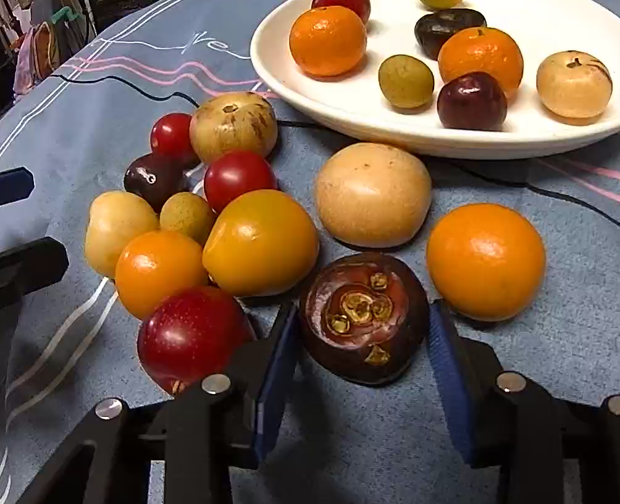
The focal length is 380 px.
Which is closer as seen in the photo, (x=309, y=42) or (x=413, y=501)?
(x=413, y=501)

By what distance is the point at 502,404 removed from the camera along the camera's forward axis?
0.226 feet

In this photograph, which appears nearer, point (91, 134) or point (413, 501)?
point (413, 501)

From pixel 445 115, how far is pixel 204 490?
0.523 ft

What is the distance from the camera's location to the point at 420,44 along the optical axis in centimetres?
20.4

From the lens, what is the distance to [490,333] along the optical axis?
113mm

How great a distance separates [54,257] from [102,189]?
0.100 m

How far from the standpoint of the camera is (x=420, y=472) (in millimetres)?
95

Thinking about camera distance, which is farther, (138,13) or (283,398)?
(138,13)

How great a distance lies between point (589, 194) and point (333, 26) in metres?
0.158

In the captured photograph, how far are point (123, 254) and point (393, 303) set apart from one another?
0.101 metres

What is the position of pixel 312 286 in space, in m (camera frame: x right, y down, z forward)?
(0.001, 0.011, 0.121)

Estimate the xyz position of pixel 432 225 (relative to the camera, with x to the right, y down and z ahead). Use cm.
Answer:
(4.8, -1.0, 14.3)

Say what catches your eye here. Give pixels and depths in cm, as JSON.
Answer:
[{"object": "glossy white oval plate", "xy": [588, 15], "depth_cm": 17.9}]

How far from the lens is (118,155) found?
22.4 cm

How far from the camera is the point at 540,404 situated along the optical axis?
64 millimetres

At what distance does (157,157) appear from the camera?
7.09 inches

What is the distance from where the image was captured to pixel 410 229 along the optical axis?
13.4 centimetres
